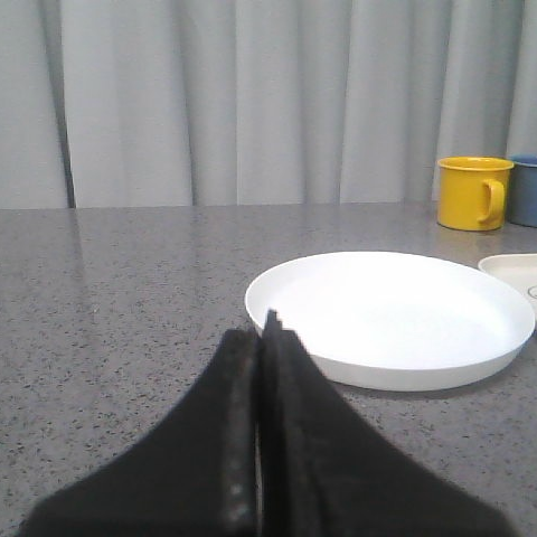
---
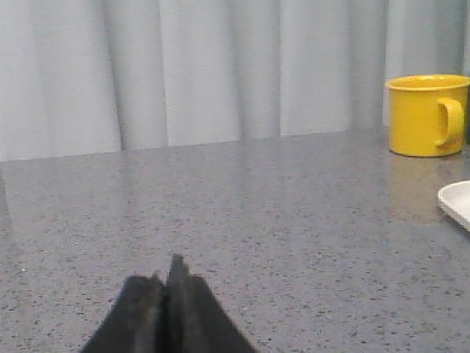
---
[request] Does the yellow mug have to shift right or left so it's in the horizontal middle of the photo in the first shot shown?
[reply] left
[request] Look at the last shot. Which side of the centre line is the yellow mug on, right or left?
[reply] right
